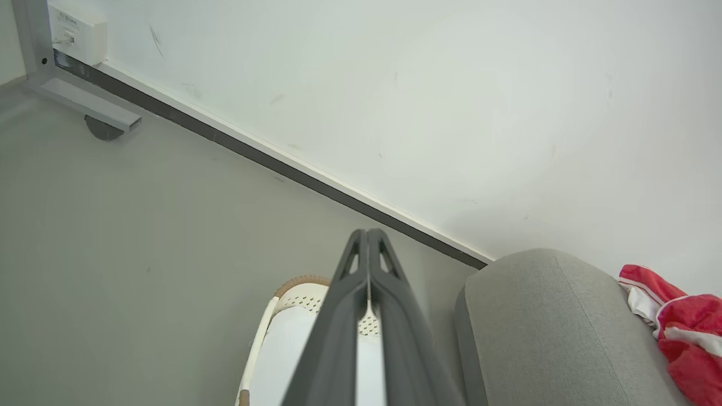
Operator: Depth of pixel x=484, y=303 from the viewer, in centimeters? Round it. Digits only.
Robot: 62
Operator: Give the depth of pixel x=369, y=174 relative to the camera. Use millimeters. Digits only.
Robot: 755
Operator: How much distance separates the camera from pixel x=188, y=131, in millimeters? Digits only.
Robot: 686
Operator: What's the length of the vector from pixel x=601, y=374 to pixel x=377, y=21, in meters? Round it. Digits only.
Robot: 0.71
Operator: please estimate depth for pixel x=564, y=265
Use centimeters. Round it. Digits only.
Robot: 55
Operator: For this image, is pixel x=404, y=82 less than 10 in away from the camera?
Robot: no
